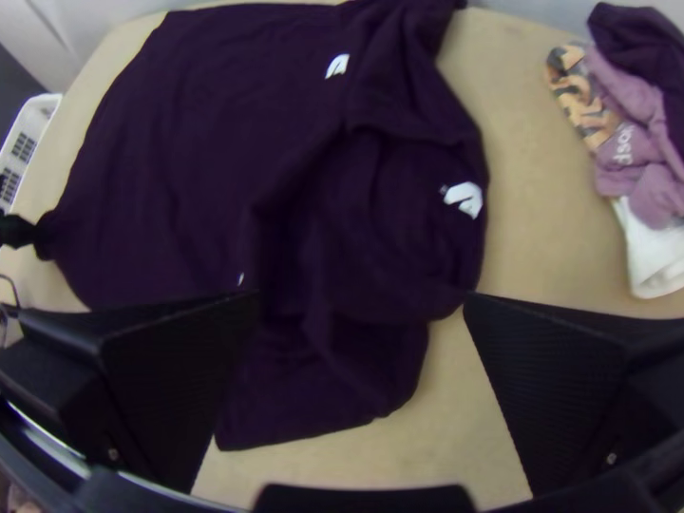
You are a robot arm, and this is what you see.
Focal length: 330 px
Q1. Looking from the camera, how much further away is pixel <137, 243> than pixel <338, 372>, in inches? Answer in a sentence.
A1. It's 3.1 inches farther away.

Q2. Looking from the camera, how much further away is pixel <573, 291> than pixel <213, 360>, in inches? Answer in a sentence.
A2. It's 6.4 inches farther away.

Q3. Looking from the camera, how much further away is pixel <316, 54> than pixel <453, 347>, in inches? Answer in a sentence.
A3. It's 3.2 inches farther away.

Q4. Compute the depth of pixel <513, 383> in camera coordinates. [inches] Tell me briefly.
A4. Roughly 3.0 inches from the viewpoint.

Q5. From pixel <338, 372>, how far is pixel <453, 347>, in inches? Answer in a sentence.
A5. That's roughly 3.8 inches.

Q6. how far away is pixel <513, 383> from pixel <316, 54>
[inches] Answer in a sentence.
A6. The distance is about 15.3 inches.

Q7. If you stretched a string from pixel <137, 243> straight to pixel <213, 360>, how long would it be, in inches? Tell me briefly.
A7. About 13.0 inches, straight-line.

